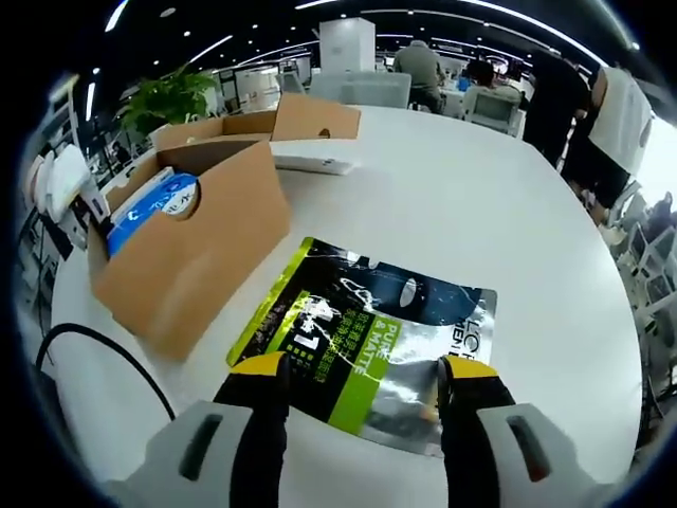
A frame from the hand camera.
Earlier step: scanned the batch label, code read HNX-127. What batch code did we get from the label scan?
Batch code HNX-127
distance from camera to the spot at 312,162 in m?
0.298 m
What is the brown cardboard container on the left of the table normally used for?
It's used for holding and storing items.
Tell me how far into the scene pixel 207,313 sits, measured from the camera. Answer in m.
0.135 m
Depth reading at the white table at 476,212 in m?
0.220 m
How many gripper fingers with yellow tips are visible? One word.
Two
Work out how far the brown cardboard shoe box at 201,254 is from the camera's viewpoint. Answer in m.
0.120 m
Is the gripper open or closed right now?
The gripper is open.
